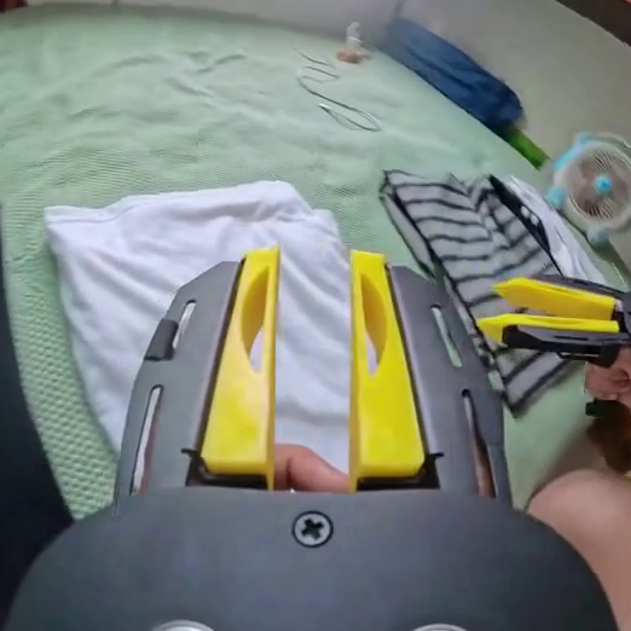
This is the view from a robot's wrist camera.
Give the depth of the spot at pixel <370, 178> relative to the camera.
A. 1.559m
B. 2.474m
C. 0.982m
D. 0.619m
D. 0.619m
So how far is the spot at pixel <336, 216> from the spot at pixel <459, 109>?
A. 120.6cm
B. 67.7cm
A. 120.6cm
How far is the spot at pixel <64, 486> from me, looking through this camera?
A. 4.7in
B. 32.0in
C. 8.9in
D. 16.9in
C. 8.9in
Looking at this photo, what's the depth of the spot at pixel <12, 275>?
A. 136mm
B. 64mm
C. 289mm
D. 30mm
C. 289mm
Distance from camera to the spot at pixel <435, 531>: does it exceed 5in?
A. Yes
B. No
B. No
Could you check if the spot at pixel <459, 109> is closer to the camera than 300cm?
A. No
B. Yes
B. Yes
